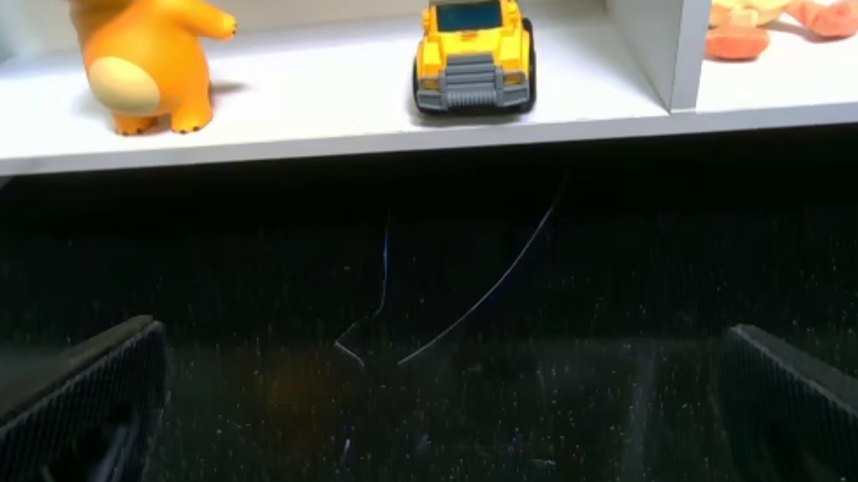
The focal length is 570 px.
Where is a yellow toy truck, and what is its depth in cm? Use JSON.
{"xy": [477, 58], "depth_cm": 27.4}
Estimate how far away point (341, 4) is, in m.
0.461
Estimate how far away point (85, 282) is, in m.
0.387
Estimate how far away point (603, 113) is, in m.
0.289
